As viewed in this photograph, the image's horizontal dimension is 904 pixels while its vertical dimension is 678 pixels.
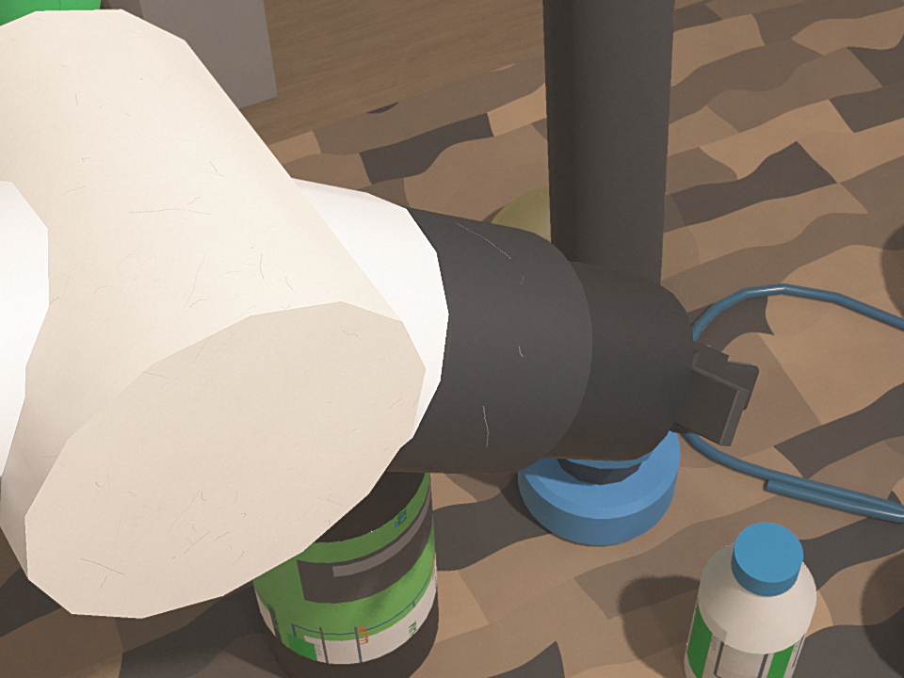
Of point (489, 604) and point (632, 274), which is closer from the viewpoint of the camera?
point (632, 274)

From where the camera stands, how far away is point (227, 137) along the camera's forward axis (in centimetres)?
37.6

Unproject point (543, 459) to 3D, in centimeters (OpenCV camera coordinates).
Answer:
(4.7, 6.2, 83.1)

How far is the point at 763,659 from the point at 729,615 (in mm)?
31

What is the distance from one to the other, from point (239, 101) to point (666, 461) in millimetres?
1397

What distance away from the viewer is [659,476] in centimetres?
82.3

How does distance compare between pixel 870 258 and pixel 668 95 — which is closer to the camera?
pixel 668 95

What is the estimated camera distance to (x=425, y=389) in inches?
16.22

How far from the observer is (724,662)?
743 millimetres

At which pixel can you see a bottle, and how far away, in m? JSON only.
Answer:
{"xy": [751, 607], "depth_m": 0.712}

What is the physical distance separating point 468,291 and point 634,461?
368 millimetres

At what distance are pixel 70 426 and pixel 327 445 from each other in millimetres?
73

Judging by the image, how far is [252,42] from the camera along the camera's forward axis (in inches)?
80.72

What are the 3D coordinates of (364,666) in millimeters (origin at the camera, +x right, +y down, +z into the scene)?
(-41, 155, 764)

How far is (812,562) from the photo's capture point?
0.83 metres

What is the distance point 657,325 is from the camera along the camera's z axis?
1.601 feet

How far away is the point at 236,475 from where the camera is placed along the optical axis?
14.40 inches

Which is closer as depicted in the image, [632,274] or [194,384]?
[194,384]
